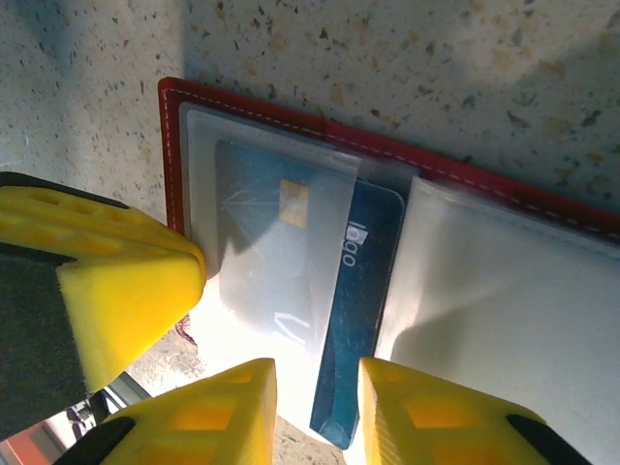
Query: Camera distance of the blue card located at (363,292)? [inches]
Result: 4
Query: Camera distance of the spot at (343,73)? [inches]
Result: 3
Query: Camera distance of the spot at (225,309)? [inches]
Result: 5
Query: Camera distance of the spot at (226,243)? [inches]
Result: 5
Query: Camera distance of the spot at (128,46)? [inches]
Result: 5
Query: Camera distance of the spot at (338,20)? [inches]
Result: 3
